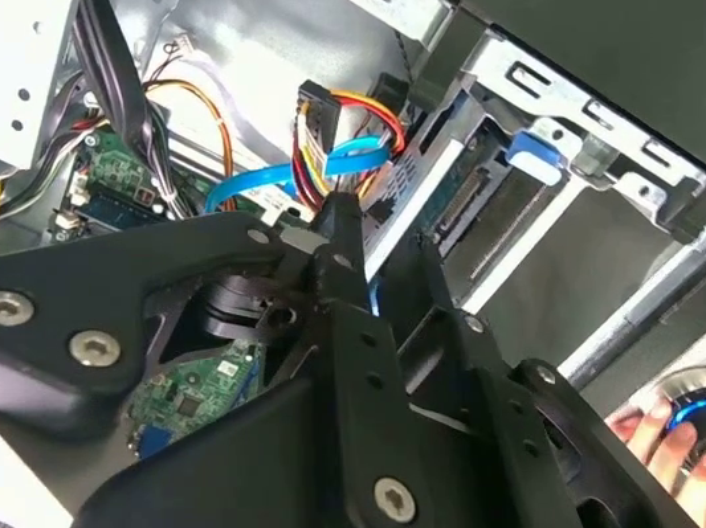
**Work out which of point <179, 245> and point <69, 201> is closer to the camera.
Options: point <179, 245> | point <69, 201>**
point <179, 245>

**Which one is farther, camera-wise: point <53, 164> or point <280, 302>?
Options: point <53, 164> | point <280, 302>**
point <53, 164>

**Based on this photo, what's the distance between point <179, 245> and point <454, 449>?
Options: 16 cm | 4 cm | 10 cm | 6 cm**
6 cm

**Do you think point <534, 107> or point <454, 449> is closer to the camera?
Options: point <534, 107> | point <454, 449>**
point <454, 449>

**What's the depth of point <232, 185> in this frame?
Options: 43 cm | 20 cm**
20 cm

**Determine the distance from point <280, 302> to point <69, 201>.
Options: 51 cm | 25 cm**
25 cm

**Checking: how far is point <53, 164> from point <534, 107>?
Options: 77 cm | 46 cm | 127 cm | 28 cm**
28 cm

